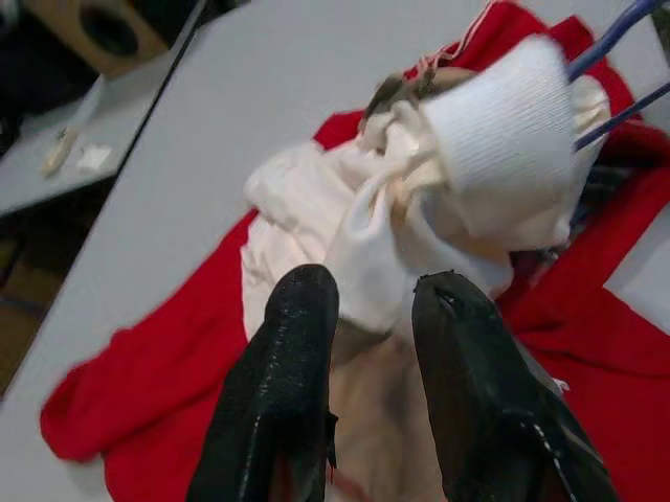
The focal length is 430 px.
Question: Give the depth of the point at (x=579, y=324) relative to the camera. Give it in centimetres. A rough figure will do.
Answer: 25 centimetres

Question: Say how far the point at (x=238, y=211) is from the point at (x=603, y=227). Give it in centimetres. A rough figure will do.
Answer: 35 centimetres

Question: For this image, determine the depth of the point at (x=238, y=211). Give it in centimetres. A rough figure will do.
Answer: 47 centimetres

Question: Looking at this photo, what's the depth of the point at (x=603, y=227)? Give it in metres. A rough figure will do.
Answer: 0.27 metres

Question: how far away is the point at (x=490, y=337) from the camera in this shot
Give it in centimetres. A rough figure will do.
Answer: 7 centimetres

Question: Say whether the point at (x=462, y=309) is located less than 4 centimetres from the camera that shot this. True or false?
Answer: False

